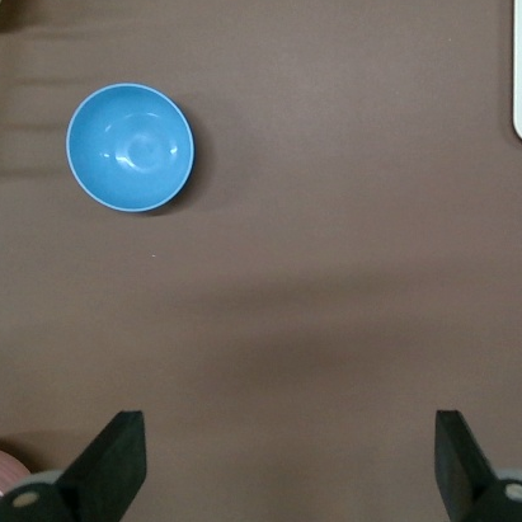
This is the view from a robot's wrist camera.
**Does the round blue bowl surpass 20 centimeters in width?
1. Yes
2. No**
2. No

